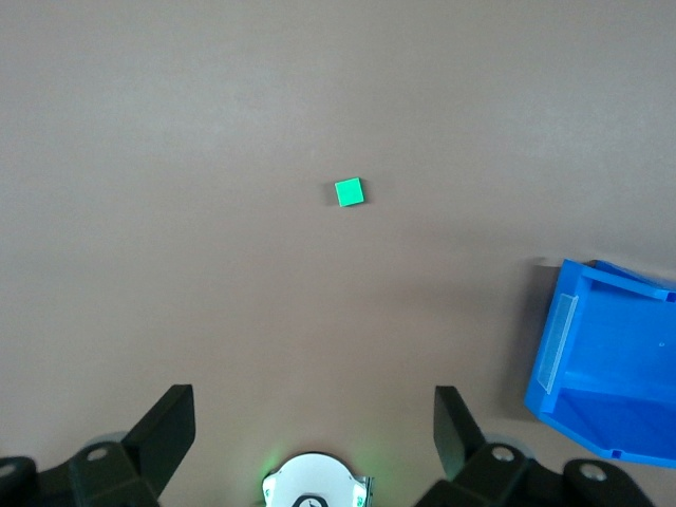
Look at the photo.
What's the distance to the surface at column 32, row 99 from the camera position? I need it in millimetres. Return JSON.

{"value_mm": 598}

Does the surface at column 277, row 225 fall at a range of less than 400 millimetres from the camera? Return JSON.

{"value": false}

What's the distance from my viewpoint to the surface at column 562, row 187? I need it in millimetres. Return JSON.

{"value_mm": 593}

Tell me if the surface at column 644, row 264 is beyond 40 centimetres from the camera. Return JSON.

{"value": true}

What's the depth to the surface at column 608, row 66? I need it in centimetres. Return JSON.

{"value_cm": 55.7}

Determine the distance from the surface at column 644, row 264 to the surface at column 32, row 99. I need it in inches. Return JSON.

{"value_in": 37.2}

